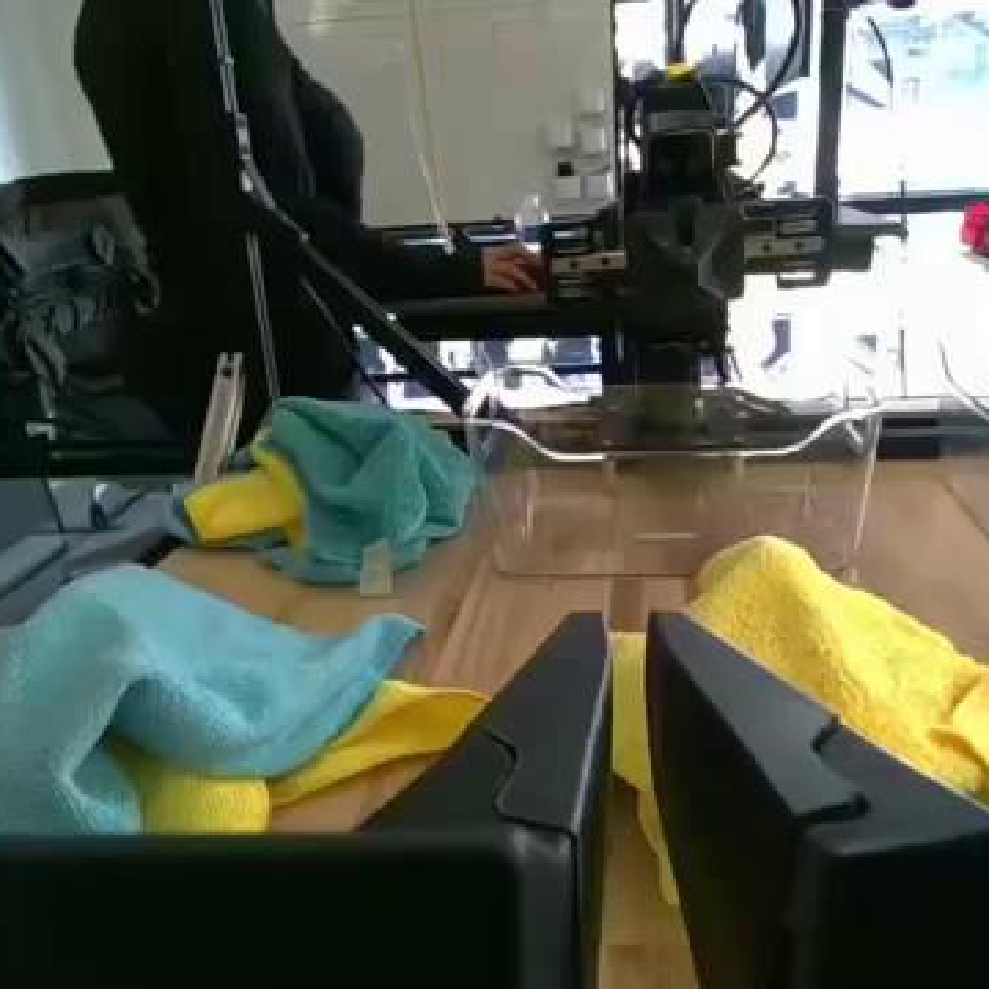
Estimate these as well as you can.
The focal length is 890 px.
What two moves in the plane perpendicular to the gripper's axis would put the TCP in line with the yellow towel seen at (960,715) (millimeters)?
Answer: right: 126 mm / down: 118 mm
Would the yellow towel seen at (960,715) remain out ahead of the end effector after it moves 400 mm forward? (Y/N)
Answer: N
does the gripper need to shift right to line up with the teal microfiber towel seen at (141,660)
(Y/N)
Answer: N
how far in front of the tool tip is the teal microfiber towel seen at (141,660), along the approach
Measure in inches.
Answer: 6.9 in
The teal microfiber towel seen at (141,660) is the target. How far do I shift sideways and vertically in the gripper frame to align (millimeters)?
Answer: left: 155 mm / down: 108 mm
